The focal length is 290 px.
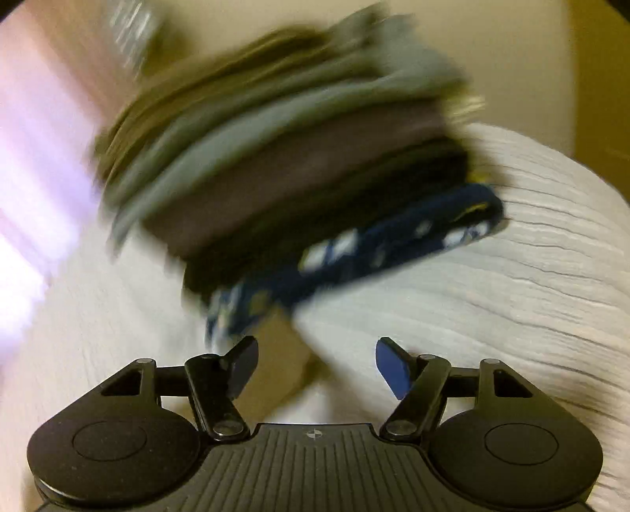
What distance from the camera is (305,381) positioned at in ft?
0.71

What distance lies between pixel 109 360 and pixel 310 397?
14.83 inches

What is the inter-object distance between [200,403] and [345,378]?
0.15 metres

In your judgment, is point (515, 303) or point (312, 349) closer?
point (515, 303)

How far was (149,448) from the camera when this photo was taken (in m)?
0.04

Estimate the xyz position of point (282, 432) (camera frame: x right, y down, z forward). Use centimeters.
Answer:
(-0.7, 3.4, 5.6)

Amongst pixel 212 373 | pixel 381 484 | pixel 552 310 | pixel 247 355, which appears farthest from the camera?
pixel 552 310

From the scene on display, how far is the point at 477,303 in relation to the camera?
0.626ft

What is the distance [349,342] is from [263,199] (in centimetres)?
12.2

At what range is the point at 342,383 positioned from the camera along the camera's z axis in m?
0.20

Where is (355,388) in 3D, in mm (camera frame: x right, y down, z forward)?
(30, 82, 197)

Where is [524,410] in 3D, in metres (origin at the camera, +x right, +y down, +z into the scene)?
(0.052, 0.034, 0.053)

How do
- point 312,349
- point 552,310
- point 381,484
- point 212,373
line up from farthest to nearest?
point 312,349 > point 552,310 > point 212,373 > point 381,484

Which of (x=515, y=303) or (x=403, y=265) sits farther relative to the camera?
(x=403, y=265)

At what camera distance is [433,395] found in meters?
0.07

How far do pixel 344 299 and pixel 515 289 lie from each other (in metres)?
0.14

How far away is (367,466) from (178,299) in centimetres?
39.3

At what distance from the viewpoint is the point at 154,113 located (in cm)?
15.4

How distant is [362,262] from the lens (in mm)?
226

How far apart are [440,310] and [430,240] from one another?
5.4 cm

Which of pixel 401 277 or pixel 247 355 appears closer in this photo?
pixel 247 355

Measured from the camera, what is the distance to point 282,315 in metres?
0.25

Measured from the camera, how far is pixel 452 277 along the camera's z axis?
21.3cm
